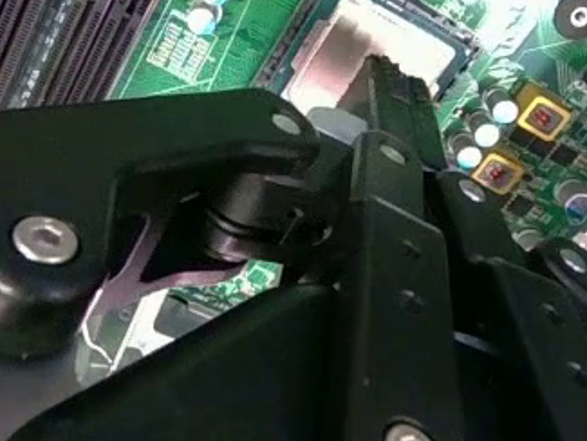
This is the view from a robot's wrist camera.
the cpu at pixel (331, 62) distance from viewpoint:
166 mm.
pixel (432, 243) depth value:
96 mm.
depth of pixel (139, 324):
202 mm.
